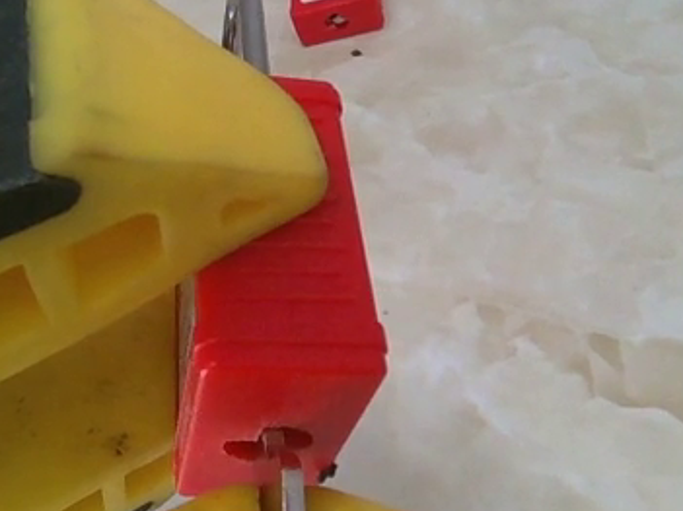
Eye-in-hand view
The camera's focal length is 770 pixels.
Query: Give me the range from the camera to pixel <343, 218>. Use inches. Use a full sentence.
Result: From the viewpoint of this photo, pixel <343, 218> is 3.5 in away.
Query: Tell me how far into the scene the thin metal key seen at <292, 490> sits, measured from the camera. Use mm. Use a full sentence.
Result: The thin metal key seen at <292, 490> has a depth from the camera of 84 mm.
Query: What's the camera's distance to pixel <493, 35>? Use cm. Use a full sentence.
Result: Looking through the camera, pixel <493, 35> is about 32.5 cm away.
